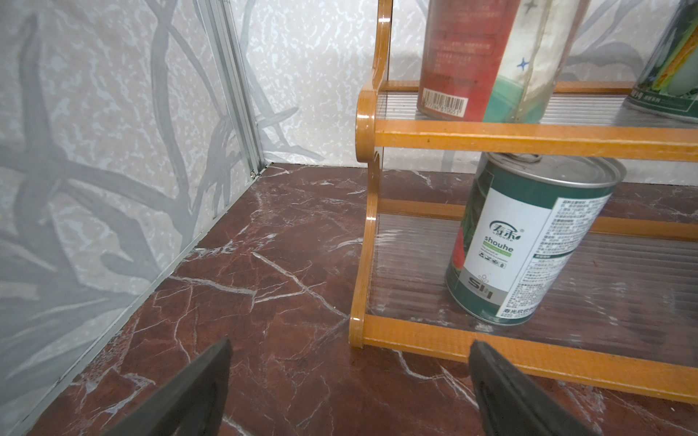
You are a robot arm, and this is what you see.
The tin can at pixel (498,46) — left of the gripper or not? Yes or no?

No.

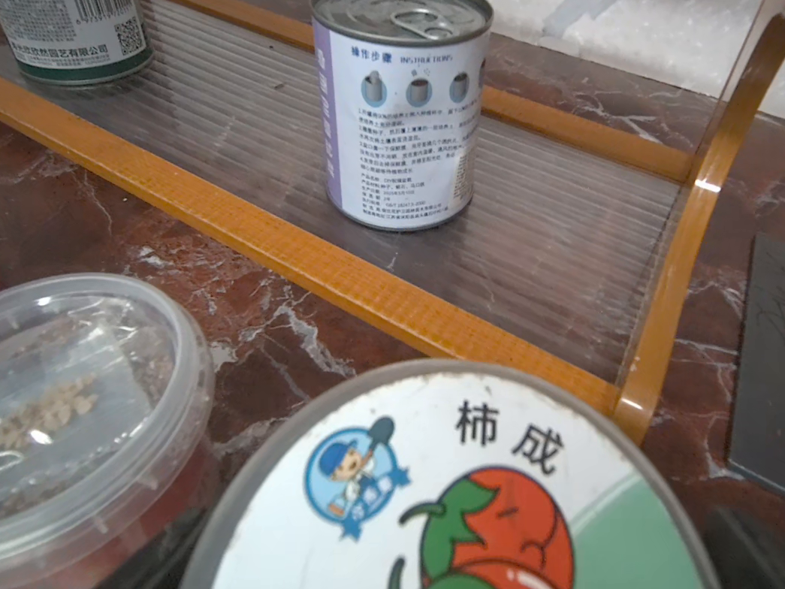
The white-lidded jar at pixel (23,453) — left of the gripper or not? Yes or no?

Yes.

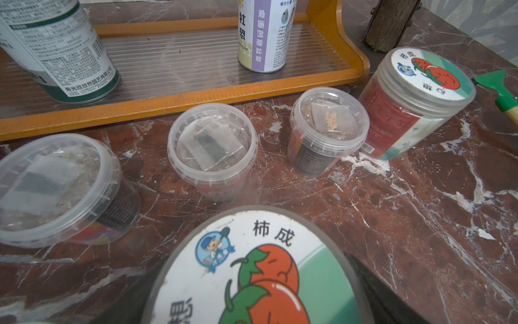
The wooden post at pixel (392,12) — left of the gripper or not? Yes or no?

No.

